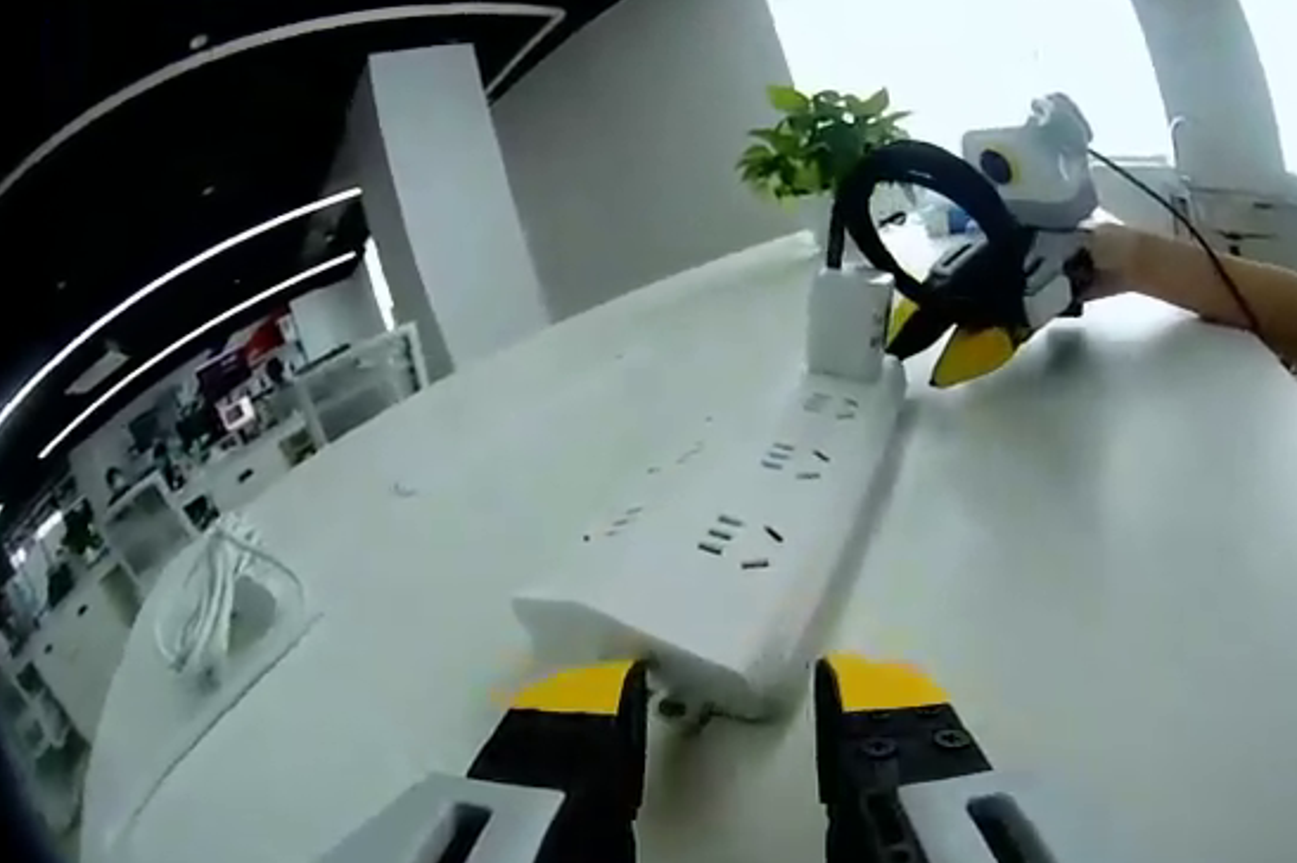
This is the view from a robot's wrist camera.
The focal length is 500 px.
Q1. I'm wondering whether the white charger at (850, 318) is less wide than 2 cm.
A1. No

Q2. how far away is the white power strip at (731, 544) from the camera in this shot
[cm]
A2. 13.9 cm

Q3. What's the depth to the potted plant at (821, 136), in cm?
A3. 80.4 cm

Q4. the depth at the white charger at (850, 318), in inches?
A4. 8.6 in

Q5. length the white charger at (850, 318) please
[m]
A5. 0.051 m

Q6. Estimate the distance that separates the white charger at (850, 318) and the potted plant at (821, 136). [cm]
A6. 77.8 cm

